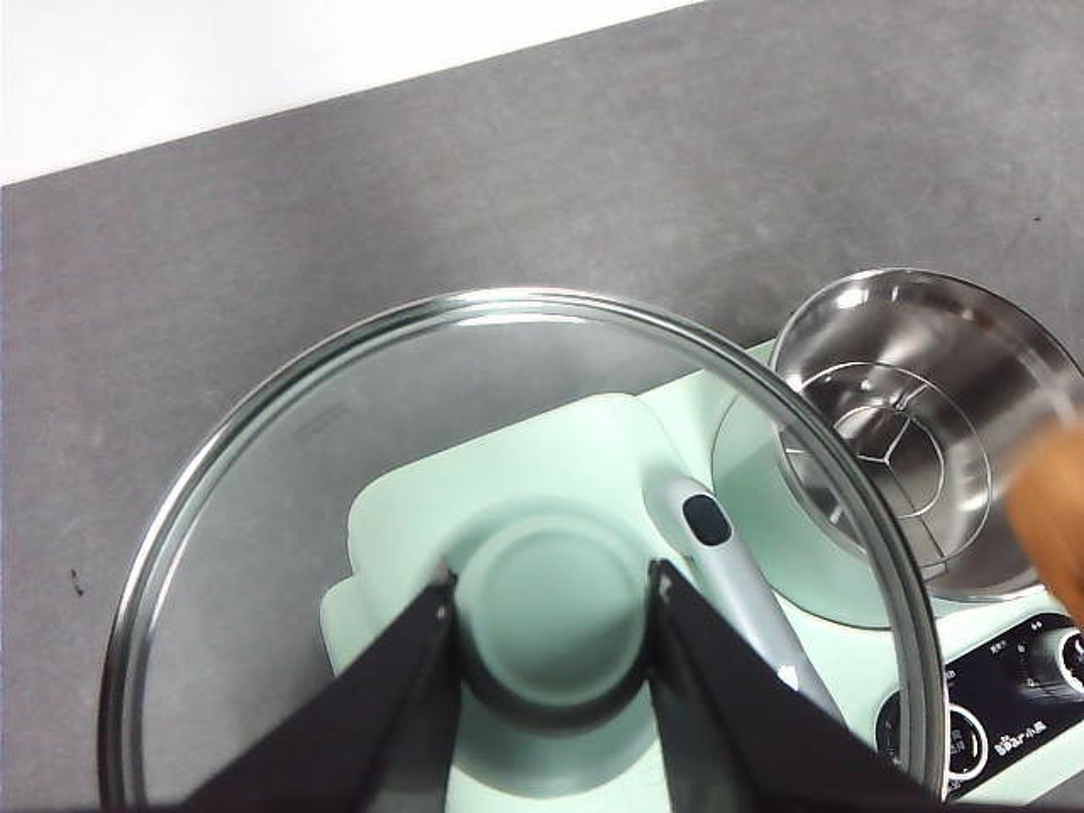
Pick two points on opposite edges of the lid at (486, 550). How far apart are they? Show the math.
True size ≈ 15.3 cm
Edges: (139, 550), (907, 550)
Size in pixels = 907 - 139 = 768 px
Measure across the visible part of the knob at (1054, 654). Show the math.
True size ≈ 3.1 cm
Edges: (1054, 630), (1054, 696)
Size in pixels = 696 - 630 = 66 px
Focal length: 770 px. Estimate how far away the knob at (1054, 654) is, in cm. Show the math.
Depth = focal length · true size / size in pixels = 770 · 3.1 / 66 = 36.2 cm
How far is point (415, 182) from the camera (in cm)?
54.1
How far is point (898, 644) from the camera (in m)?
0.154
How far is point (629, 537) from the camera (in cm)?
11.8
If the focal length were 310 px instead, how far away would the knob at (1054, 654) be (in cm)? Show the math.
Depth = focal length · true size / size in pixels = 310 · 3.1 / 66 = 14.6 cm
